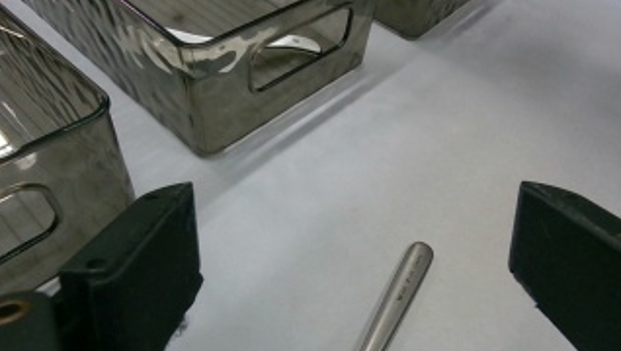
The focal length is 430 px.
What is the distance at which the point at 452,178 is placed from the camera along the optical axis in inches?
10.09

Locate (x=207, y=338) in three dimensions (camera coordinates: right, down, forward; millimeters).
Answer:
(-44, 71, 184)

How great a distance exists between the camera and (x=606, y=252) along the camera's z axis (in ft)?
0.230

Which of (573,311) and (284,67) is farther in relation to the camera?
(284,67)

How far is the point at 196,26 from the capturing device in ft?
1.067

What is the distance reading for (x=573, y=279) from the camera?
7.8 centimetres

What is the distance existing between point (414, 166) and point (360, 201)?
0.047 metres

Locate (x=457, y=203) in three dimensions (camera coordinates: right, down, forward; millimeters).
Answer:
(86, 16, 245)

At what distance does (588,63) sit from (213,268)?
0.351m

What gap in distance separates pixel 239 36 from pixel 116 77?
112 mm

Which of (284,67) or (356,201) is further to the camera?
(284,67)

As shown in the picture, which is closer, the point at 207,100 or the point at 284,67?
the point at 207,100

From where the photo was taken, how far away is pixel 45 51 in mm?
181

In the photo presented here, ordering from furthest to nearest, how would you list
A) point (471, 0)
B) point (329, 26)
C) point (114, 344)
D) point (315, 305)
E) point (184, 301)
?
point (471, 0) → point (329, 26) → point (315, 305) → point (184, 301) → point (114, 344)

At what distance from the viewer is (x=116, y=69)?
263mm

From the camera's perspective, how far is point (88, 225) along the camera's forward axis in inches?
7.40

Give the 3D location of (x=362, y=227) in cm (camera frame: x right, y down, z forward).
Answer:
(2.8, 2.8, 22.8)

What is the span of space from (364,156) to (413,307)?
9.6cm

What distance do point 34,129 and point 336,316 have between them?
0.199 m

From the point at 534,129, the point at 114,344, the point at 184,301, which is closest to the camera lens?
the point at 114,344

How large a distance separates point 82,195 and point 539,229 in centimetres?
16.6

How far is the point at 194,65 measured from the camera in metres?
0.196

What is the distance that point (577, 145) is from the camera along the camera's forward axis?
287mm
